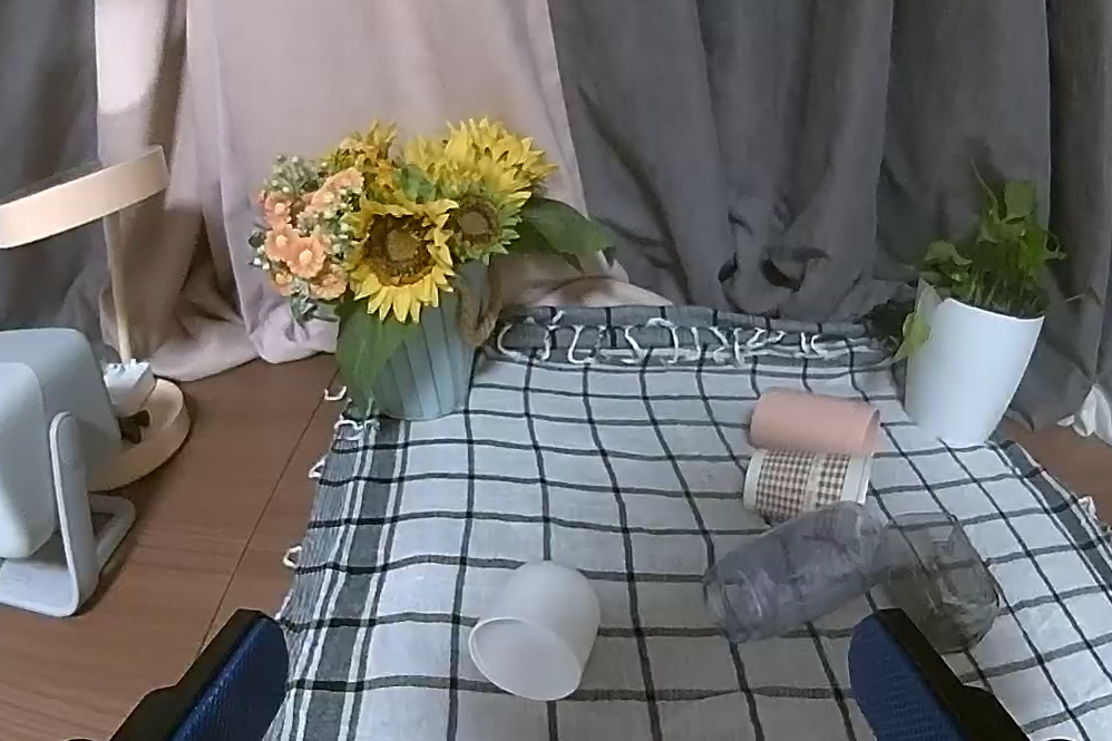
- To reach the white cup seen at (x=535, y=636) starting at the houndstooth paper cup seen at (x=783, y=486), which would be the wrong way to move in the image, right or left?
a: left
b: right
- b
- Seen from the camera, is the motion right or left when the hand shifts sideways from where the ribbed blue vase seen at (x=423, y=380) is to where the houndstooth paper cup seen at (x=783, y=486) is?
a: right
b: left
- a
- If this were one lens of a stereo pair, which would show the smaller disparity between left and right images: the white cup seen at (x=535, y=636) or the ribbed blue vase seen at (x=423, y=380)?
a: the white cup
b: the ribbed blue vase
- b
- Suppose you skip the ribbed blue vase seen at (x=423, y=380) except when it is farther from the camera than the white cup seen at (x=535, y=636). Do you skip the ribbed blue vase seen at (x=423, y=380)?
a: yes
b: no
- b
